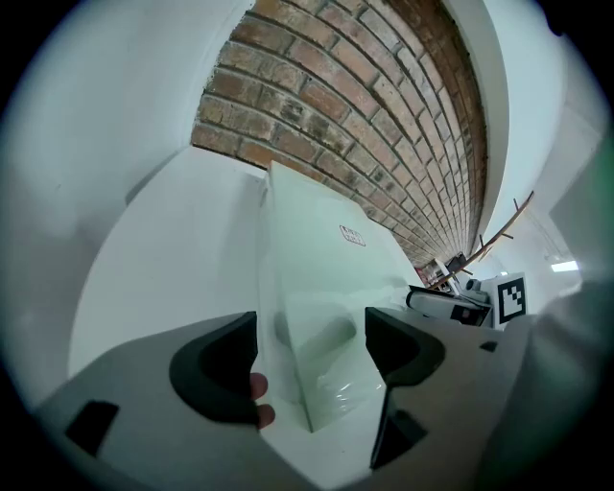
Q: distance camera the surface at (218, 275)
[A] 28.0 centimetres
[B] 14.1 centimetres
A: B
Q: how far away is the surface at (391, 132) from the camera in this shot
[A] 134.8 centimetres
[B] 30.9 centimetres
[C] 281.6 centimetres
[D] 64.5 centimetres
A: B
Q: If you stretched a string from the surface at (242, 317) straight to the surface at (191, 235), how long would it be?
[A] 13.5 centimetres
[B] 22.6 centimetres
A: A
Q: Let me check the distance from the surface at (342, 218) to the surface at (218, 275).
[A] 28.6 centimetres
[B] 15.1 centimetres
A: B
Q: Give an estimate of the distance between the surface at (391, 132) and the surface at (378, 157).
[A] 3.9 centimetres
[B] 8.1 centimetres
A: B
